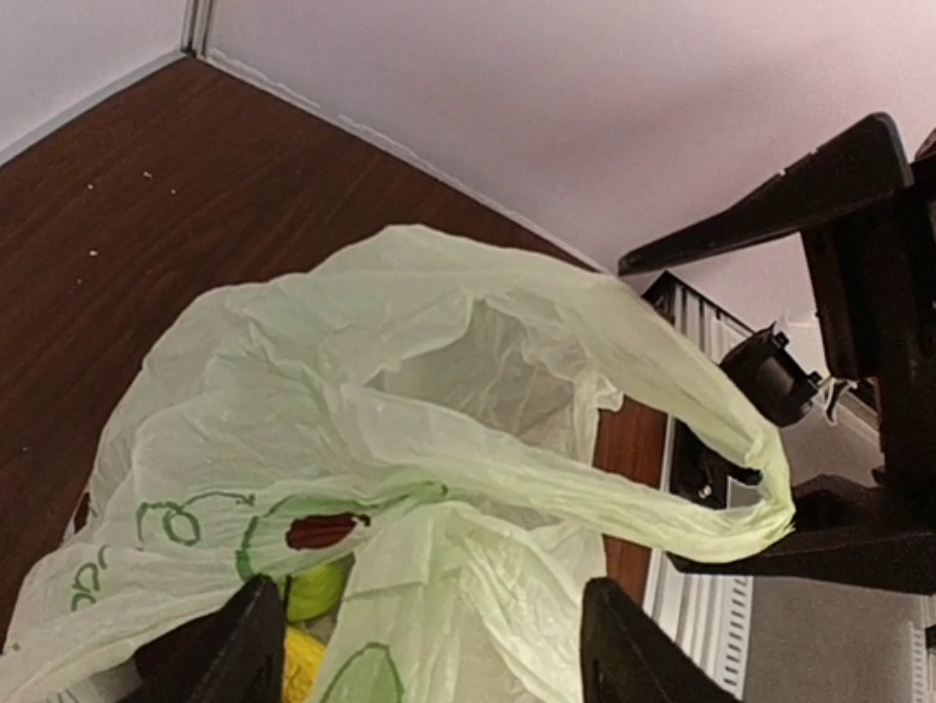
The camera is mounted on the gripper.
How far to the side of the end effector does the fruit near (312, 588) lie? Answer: Left: 6.6 cm.
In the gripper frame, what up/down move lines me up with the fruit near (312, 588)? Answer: Down: 17.7 cm.
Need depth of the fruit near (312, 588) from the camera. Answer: 29.4 cm.
